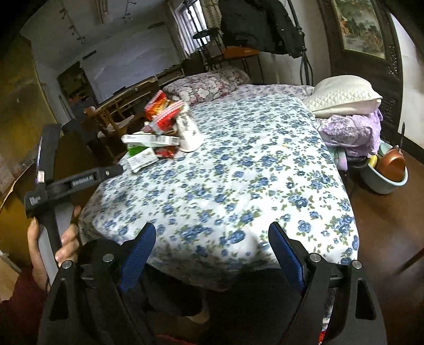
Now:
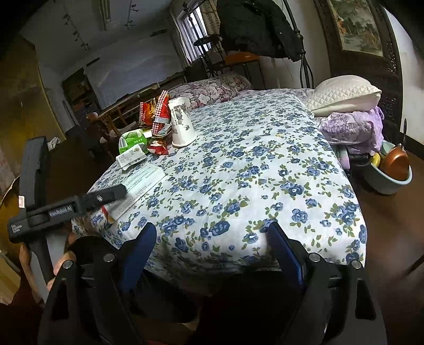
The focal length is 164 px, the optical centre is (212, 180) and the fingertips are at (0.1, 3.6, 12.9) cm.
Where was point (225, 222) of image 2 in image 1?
[241, 231]
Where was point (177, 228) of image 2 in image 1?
[197, 237]
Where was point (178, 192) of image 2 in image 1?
[193, 200]
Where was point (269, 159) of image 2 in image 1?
[277, 171]
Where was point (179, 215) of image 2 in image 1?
[197, 224]
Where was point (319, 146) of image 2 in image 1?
[322, 158]
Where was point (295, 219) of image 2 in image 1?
[300, 229]
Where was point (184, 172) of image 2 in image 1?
[196, 179]
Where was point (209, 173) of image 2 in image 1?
[222, 182]
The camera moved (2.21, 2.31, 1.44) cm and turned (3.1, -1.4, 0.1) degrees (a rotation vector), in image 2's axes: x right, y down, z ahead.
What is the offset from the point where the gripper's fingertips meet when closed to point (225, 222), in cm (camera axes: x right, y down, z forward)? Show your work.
In image 1: (241, 231)
Lens distortion: small
Without the rotation = (241, 231) rotated by (-3.1, 1.4, -0.1) degrees = (246, 241)
Disparity in x = 246 - 225 = 21 px
Pixels from centre = 246 - 212 = 34 px
Depth = (focal length × move right - pixels from centre × move ahead) / disparity = (164 × 2.21 - 34 × 1.44) / 21 = (362.44 - 48.96) / 21 = 313.48 / 21 = 14.9 cm
Right of the camera = (x - centre x) × depth / focal length = (225 - 212) × 14.9 / 164 = 1.2 cm
Down from the camera = (y - centre y) × depth / focal length = (222 - 180) × 14.9 / 164 = 3.8 cm
Offset = (right, down, depth) - fingertips = (1.2, 3.8, 14.9) - (0.1, 3.6, 12.9) = (1.1, 0.2, 2.0) cm
Between the fingers? no
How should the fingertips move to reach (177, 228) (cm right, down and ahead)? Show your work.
In image 1: (197, 237)
Lens distortion: small
Without the rotation = (197, 237) rotated by (-3.1, 1.4, -0.1) degrees = (201, 247)
Disparity in x = 201 - 177 = 24 px
Pixels from centre = 201 - 212 = -11 px
Depth = (focal length × move right - pixels from centre × move ahead) / disparity = (164 × 2.21 - (-11) × 1.44) / 24 = (362.44 - (-15.84)) / 24 = 378.28 / 24 = 15.8 cm
Right of the camera ≈ -3.6 cm
Down from the camera ≈ 4.9 cm
Offset = (right, down, depth) - fingertips = (-3.6, 4.9, 15.8) - (0.1, 3.6, 12.9) = (-3.7, 1.3, 2.9) cm
Between the fingers? no
